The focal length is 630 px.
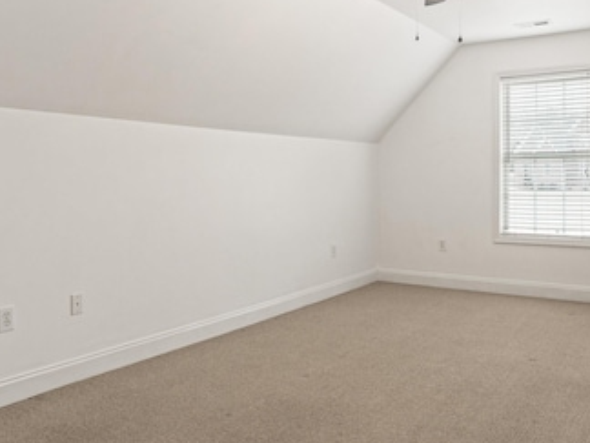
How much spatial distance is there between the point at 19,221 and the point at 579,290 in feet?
15.8

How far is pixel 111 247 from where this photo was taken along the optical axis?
4126 millimetres

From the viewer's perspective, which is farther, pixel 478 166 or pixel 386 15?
pixel 478 166

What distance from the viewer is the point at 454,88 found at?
6464mm

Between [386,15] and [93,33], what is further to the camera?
[386,15]

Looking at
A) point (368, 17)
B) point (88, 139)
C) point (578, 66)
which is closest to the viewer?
point (88, 139)

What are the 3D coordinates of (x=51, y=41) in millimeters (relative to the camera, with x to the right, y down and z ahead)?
(-1241, -930, 3288)

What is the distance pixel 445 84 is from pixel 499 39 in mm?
727

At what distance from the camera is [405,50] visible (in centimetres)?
565

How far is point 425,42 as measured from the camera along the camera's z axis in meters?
5.80

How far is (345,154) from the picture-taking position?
651 centimetres

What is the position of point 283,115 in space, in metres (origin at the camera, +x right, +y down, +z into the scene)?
(-0.09, -0.90, 5.32)

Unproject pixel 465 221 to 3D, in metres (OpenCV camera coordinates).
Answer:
(1.78, 0.00, 6.49)

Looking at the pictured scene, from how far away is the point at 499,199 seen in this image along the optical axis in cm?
629

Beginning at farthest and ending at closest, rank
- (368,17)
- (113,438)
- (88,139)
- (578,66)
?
(578,66)
(368,17)
(88,139)
(113,438)

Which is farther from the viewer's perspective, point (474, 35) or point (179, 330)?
point (474, 35)

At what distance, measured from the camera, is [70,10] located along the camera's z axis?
3.17 meters

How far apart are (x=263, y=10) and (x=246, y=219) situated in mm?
1843

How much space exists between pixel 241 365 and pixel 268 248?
1.51 m

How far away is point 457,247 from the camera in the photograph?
655 cm

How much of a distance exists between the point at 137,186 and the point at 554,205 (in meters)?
4.00

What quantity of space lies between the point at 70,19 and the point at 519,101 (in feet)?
14.7

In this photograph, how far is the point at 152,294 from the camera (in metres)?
4.43
